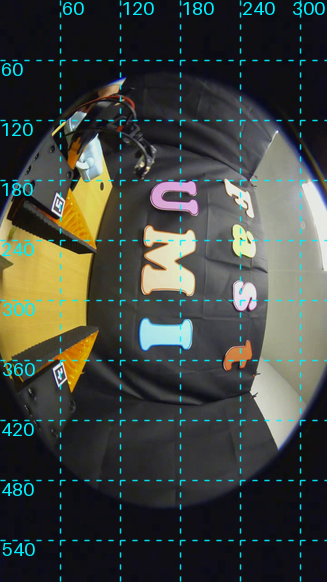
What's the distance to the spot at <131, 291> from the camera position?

Close to 711 mm.

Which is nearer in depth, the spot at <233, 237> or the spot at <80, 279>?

The spot at <80, 279> is closer.

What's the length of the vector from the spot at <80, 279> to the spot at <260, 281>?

~1270 mm

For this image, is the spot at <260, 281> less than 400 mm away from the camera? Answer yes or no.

No

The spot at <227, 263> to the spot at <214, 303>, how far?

256 mm

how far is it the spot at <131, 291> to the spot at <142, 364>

I get 392 mm.

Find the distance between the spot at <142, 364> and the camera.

It's about 697 mm away.

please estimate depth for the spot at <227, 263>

Around 762 mm.

